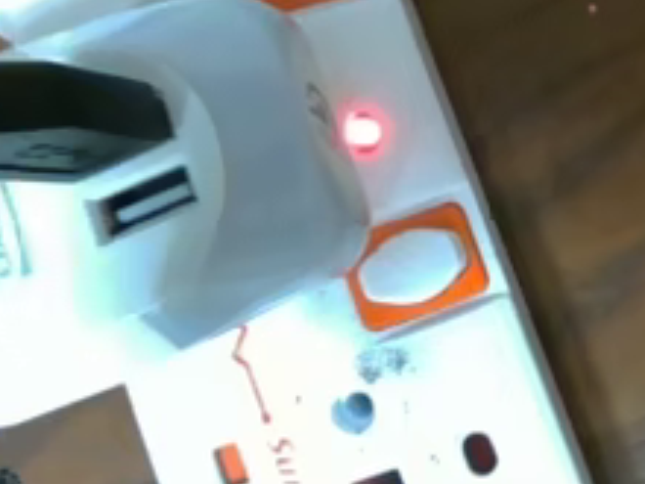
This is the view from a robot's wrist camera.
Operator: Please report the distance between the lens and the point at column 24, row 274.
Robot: 136 millimeters
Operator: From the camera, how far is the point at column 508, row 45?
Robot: 173 millimeters
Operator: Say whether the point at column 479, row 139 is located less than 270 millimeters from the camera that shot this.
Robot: Yes
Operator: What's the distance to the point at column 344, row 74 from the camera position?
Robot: 157 millimeters
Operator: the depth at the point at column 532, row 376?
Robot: 155 millimeters
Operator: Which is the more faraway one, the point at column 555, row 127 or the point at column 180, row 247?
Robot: The point at column 555, row 127
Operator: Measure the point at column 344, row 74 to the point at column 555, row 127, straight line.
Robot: 42 millimeters
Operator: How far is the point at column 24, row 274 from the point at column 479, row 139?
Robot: 81 millimeters
